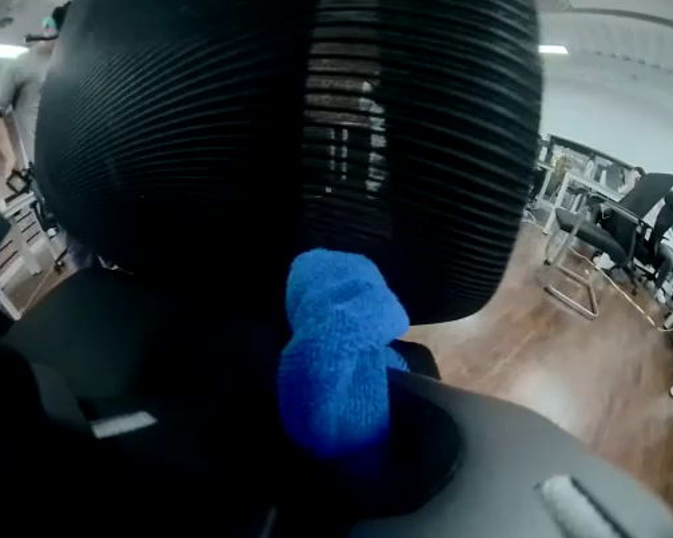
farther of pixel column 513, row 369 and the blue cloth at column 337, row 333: pixel column 513, row 369
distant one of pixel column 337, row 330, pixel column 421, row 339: pixel column 421, row 339
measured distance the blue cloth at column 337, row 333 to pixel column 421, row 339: 31.8 in
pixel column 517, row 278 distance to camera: 41.3 in
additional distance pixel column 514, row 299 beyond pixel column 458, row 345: 7.1 in
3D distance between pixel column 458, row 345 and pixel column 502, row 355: 8.4 in
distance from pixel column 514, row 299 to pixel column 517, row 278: 9.8 in
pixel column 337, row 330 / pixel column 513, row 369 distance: 38.8 in
